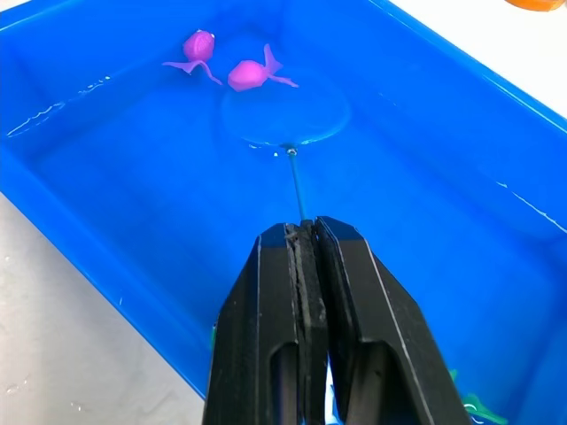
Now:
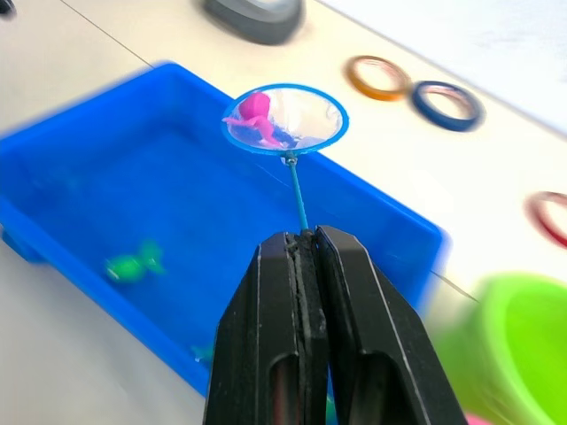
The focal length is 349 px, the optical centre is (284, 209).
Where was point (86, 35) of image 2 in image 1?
out of view
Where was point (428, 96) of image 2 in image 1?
out of view
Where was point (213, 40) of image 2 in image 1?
out of view
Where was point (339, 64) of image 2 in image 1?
out of view
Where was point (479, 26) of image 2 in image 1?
out of view
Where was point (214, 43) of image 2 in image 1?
out of view
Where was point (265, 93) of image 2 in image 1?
out of view
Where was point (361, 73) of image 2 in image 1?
out of view
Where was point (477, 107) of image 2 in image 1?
out of view
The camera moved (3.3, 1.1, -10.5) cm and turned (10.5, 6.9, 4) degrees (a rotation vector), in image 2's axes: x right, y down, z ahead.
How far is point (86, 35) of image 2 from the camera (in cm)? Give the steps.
Match in image 1: out of view, so can't triangulate
Depth ~ 42.9 cm
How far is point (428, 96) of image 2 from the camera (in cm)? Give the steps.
Match in image 1: out of view, so can't triangulate
Depth ~ 51.0 cm
